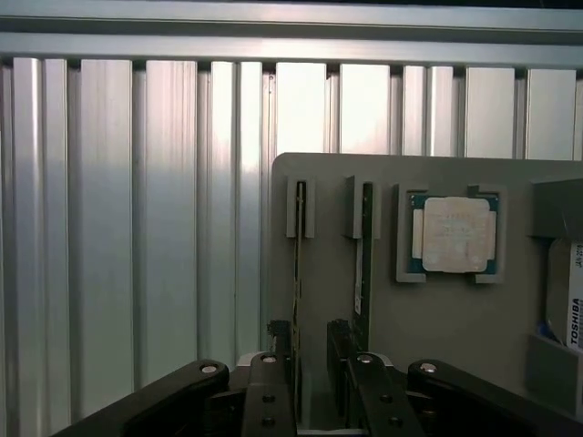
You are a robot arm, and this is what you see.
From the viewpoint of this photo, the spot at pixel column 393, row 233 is 212 millimetres away.
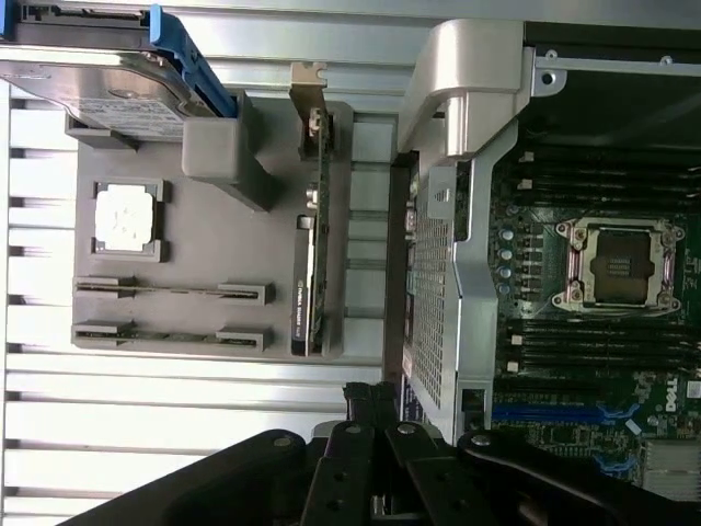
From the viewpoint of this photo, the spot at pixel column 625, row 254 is 334 millimetres away.
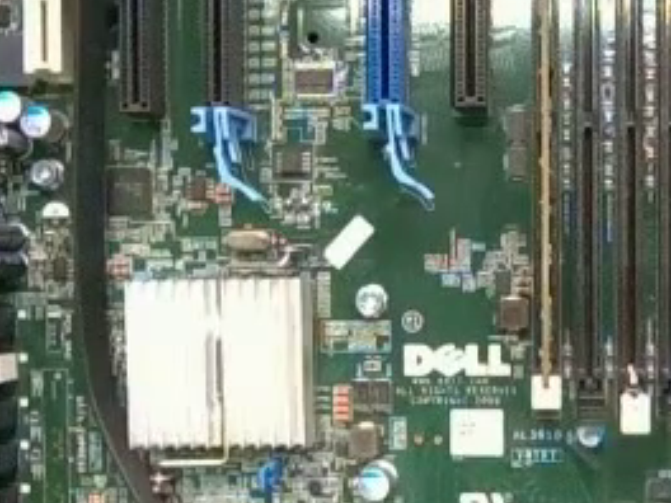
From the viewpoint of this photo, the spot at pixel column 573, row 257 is 239 millimetres away.
